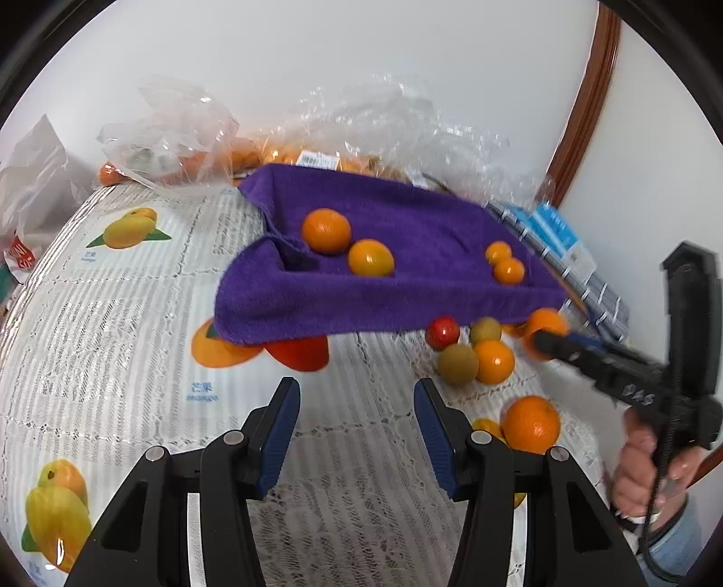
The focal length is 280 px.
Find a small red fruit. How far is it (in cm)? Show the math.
Location: (443, 333)
Edge pixels: (426, 341), (458, 324)
Size in the image = sqrt((458 - 426)^2 + (341 - 324)^2) = 36 px
Physical size ≈ 2.5 cm
Distance = focal length * physical size / size in the image = 280 * 2.5 / 36 = 19.4 cm
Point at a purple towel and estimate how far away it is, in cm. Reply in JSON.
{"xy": [279, 290], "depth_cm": 14.3}
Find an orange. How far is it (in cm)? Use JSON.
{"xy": [531, 422], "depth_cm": 13.3}
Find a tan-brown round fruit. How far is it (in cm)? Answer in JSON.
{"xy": [457, 365], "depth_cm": 16.1}
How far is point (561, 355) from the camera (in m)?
0.152
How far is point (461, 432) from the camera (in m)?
0.078
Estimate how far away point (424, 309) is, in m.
0.185
